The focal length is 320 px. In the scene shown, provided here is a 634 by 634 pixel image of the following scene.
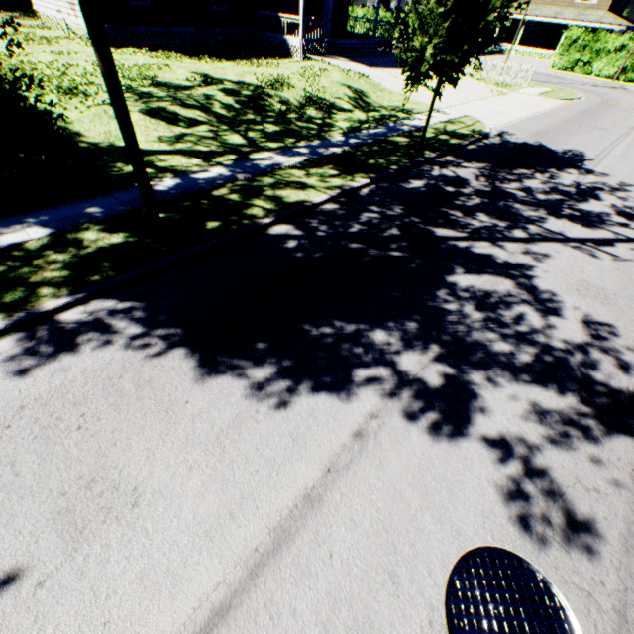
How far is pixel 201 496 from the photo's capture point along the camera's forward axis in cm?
320

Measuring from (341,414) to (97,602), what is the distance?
8.99ft

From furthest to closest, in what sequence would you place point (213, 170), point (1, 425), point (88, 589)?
1. point (213, 170)
2. point (1, 425)
3. point (88, 589)

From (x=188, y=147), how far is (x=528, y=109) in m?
19.1

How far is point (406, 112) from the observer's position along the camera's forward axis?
1545cm

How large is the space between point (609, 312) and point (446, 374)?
12.6 ft

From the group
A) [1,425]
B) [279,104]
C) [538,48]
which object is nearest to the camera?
[1,425]

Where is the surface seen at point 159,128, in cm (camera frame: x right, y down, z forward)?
(-517, -621, 1043)

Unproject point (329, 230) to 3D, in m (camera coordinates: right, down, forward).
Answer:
(0.28, -1.94, 7.08)

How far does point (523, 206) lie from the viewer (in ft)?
28.7

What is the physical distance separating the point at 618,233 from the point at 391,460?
893 cm

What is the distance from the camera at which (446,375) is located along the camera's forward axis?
14.7 ft

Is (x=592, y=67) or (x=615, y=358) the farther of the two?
(x=592, y=67)

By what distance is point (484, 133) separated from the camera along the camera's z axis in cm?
1347

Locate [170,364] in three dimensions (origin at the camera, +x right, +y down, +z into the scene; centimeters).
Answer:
(-198, 64, 429)

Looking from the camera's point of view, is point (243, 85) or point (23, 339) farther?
point (243, 85)

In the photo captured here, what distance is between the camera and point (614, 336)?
5332 millimetres

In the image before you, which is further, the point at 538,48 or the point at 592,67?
the point at 538,48

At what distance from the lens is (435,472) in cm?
354

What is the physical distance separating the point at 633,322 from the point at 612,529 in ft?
13.3

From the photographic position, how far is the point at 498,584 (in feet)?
9.45

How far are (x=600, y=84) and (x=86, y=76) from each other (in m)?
40.3

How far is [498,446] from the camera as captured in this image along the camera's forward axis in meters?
3.81
